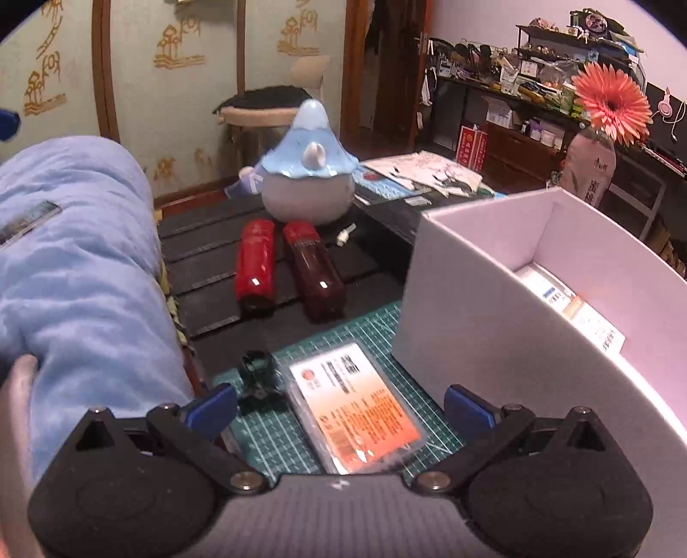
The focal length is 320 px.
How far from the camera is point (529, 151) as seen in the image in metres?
1.413

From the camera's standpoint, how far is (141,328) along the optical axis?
25.2 centimetres

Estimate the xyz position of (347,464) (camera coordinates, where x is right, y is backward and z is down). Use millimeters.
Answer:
(3, -145, 75)

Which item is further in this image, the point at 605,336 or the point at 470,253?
the point at 605,336

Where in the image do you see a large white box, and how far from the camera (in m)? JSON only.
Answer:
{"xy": [493, 326], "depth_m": 0.140}

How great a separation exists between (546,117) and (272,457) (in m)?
2.009

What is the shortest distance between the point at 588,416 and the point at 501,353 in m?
0.071

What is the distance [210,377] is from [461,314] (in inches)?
6.69

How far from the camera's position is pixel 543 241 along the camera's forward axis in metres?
0.283

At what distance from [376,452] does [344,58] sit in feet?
6.706

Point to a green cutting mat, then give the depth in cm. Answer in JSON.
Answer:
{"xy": [265, 434], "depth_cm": 18.3}

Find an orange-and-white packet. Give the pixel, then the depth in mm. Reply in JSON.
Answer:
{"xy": [356, 412], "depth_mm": 166}

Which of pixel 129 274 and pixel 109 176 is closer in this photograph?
pixel 129 274

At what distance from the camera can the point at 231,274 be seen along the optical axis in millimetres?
295

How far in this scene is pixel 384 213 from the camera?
1.007 ft

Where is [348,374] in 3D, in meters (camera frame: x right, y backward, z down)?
(0.004, -0.183, 0.036)

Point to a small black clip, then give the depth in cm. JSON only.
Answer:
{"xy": [257, 378], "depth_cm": 18.3}

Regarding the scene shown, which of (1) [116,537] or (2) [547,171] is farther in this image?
(2) [547,171]

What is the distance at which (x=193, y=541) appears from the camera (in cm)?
3.7

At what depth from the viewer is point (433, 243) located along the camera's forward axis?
157 mm

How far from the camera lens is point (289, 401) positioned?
7.65 inches
